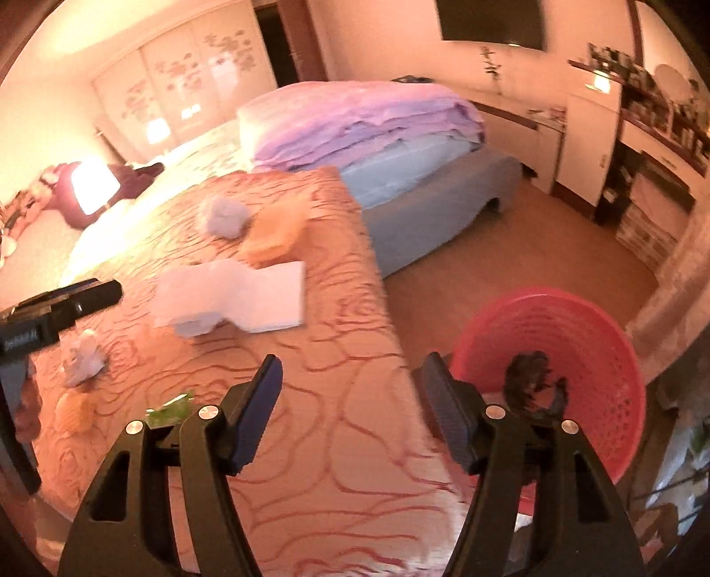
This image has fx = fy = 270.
Q1. What depth does the camera see the grey wad at [223, 215] at?
A1. approx. 26.2cm

Q2. distance camera the orange rose-patterned bedspread at [337, 399]
A2. approx. 15.4cm

Q3. Estimate how far from the lens the wooden floor at [532, 248] is.
A3. approx. 95.4cm

Q4. What's the spatial distance between the grey wad at [223, 215] and the wooden floor at [532, 248]?
A4. approx. 113.4cm

